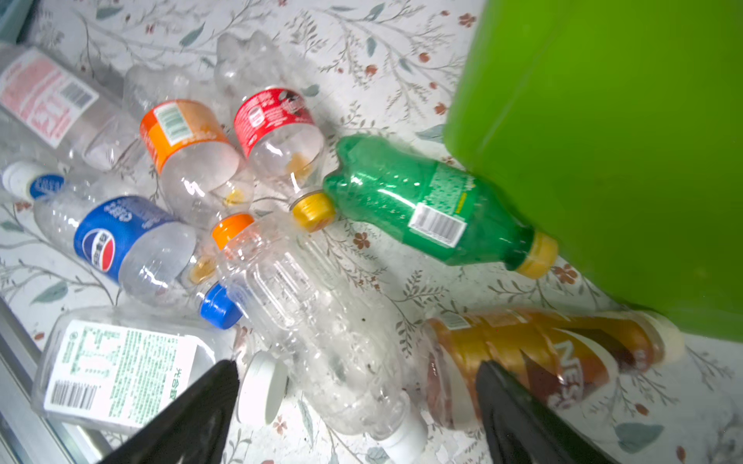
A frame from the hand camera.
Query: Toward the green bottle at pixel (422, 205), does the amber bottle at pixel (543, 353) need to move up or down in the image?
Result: Up
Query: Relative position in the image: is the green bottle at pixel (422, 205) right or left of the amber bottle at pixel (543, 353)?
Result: Left
